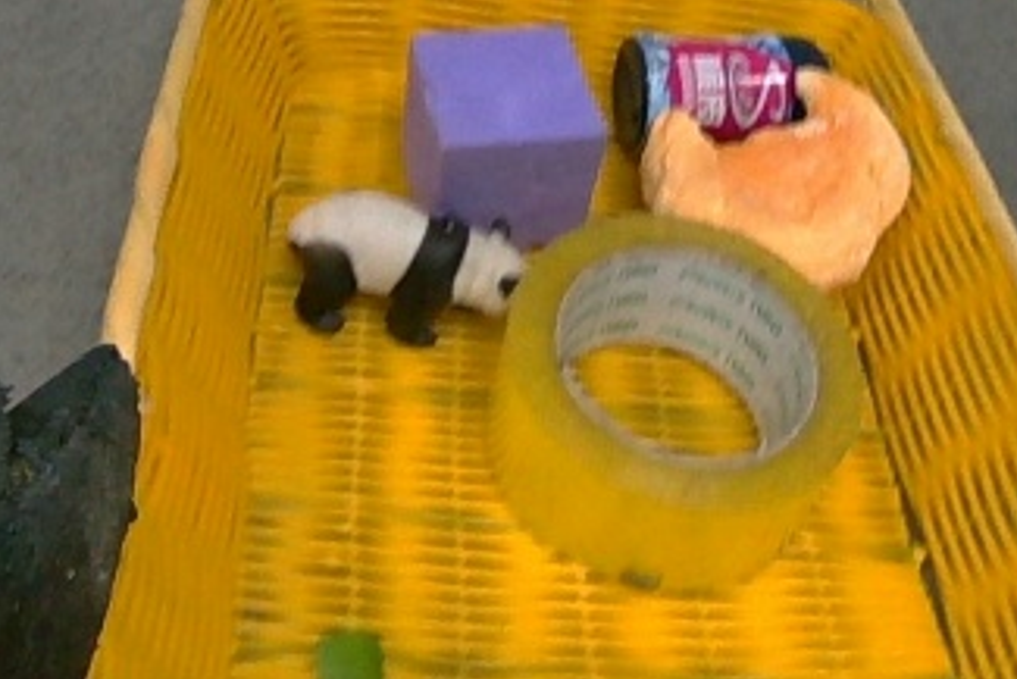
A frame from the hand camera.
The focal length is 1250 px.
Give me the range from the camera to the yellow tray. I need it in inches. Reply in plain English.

Its depth is about 14.5 inches.

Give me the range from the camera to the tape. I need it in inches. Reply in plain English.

Its depth is about 13.5 inches.

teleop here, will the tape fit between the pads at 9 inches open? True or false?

True.

